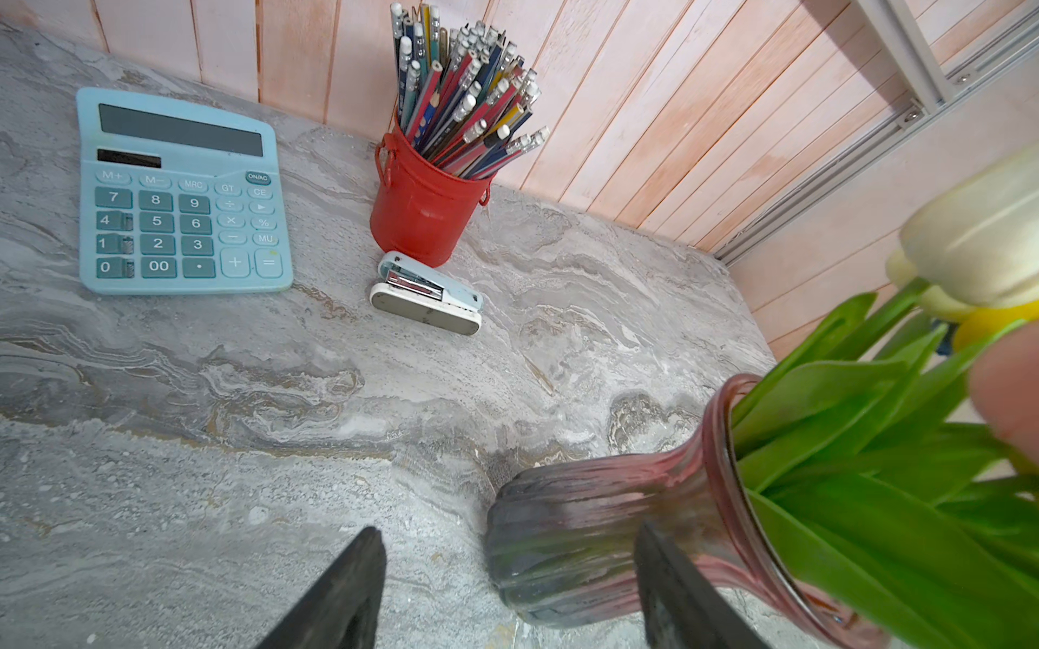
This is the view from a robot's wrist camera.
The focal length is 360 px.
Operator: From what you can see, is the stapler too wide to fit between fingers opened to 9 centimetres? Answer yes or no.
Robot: no
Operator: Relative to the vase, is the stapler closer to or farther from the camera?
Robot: farther
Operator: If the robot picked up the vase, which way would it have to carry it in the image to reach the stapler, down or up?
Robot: up
